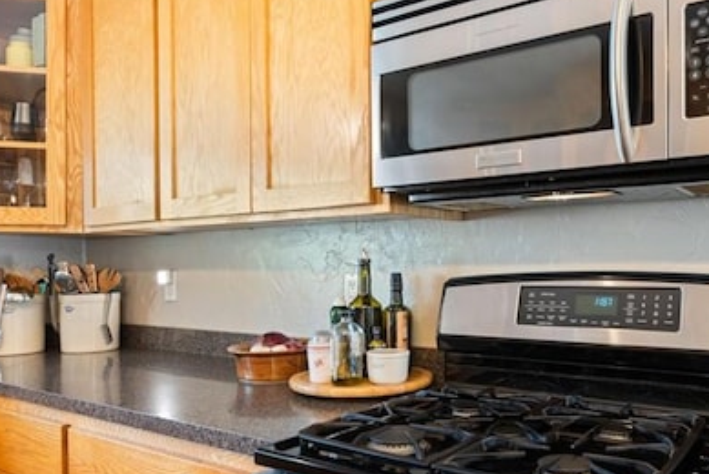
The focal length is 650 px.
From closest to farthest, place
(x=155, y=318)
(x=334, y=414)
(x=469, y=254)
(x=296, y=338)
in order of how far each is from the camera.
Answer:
(x=334, y=414) < (x=469, y=254) < (x=296, y=338) < (x=155, y=318)

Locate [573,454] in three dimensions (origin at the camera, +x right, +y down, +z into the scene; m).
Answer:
(0.33, 0.33, 0.92)

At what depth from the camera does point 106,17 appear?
2215 mm

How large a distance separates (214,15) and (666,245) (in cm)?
131

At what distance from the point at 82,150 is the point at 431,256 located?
50.4 inches

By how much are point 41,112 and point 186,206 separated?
798 mm

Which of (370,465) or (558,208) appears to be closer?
(370,465)

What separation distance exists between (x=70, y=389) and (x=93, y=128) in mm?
917

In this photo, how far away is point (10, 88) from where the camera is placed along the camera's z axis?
2365 millimetres

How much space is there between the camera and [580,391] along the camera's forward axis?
52.0 inches

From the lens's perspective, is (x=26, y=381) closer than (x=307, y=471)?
No

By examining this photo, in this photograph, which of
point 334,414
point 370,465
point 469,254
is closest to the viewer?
point 370,465

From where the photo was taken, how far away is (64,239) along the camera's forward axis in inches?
109

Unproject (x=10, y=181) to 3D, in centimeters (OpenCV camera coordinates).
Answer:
(-114, -18, 236)

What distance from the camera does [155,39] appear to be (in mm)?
2028

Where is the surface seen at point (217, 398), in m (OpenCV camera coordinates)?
(-0.32, 0.38, 1.56)

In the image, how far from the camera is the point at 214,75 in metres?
1.84

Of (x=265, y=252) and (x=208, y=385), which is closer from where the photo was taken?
(x=208, y=385)

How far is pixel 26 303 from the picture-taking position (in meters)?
2.41

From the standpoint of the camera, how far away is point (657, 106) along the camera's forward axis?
104cm

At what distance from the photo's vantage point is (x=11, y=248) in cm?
261

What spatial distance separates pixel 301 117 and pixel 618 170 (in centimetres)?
79

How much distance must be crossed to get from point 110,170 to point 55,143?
275 millimetres
